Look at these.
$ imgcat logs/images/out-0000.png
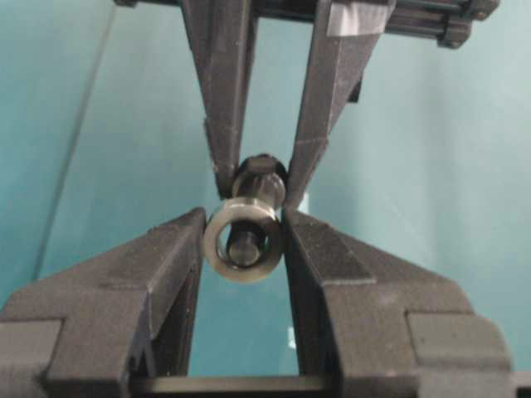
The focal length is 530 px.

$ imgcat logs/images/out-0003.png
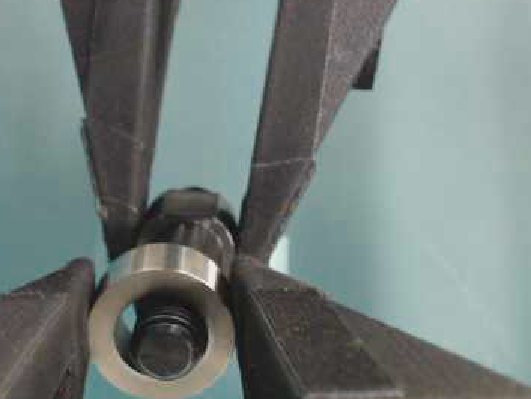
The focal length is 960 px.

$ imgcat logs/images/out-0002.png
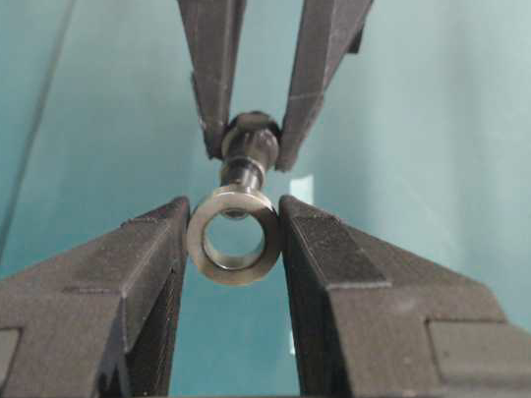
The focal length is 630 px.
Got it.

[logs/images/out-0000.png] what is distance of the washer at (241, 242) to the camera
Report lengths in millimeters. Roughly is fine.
roughly 161 mm
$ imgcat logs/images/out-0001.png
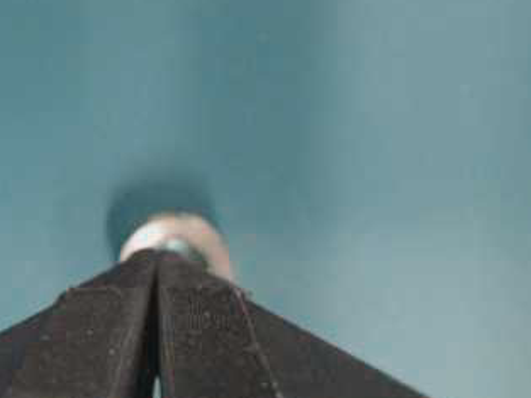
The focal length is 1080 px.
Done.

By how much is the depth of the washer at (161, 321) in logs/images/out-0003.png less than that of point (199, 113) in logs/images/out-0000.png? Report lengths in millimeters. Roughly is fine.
193 mm
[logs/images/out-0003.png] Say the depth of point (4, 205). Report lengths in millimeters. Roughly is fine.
roughly 313 mm
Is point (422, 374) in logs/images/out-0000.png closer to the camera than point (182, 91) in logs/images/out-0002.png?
yes
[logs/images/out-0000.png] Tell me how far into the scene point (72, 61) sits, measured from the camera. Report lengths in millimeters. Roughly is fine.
roughly 372 mm
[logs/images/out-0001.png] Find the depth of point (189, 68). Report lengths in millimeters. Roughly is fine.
roughly 225 mm
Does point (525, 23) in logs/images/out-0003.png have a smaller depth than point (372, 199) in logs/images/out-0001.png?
no
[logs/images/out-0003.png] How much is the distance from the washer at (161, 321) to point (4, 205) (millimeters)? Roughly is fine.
roughly 170 mm
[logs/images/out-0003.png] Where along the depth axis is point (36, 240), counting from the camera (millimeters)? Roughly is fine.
roughly 307 mm
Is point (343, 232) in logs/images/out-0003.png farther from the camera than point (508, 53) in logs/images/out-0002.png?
no
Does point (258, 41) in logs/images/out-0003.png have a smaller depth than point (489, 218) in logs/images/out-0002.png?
no
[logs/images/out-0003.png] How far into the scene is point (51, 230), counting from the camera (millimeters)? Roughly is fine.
roughly 310 mm
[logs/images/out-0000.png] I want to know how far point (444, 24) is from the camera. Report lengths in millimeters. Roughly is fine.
roughly 195 mm
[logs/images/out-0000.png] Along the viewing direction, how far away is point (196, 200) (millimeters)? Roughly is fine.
roughly 315 mm
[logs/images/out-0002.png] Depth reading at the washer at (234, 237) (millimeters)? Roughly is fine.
roughly 296 mm
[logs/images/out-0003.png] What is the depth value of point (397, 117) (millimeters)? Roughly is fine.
roughly 353 mm
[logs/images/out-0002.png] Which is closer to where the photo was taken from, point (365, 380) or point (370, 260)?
point (365, 380)
